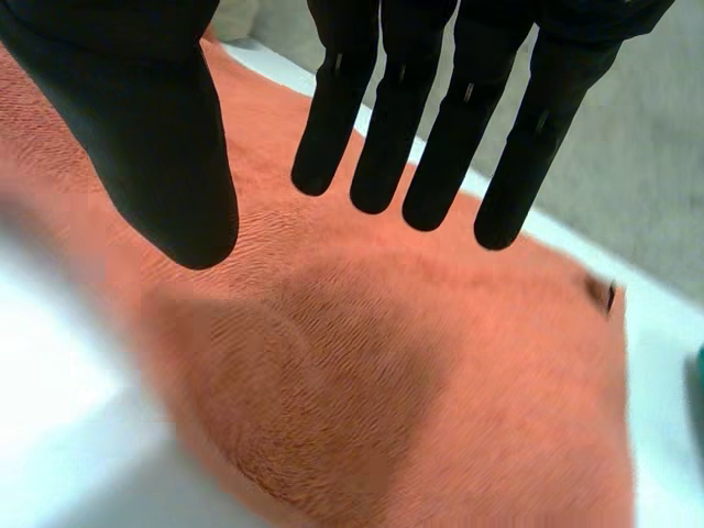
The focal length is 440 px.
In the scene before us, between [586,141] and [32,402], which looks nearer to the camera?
[32,402]

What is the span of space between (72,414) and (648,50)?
649 millimetres

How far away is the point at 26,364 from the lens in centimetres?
19.7

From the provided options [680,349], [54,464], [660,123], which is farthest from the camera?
[660,123]

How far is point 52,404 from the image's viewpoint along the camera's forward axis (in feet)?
0.622

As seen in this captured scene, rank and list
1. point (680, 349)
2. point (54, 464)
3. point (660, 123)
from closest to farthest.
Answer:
point (54, 464), point (680, 349), point (660, 123)

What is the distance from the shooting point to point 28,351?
0.201 m

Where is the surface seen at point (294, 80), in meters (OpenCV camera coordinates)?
(-0.079, -0.263, 0.633)

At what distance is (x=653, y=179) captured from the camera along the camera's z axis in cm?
53.7

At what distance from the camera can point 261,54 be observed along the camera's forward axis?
2.232 feet

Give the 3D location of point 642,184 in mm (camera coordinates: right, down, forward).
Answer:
(373, -96, 543)

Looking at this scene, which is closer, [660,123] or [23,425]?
[23,425]

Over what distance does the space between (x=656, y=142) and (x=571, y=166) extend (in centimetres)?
9.5

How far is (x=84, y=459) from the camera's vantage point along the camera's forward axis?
0.180 metres

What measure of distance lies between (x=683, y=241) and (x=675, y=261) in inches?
1.06

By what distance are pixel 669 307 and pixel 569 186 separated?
0.194 m

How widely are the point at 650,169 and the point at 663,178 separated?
1.8 cm

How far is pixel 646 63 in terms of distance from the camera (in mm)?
507

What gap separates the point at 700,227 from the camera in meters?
0.528

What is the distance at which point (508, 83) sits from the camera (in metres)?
0.582

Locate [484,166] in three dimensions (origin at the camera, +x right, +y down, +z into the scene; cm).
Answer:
(19.9, -13.7, 63.2)

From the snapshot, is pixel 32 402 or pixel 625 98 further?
pixel 625 98

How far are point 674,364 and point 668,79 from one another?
0.333 meters
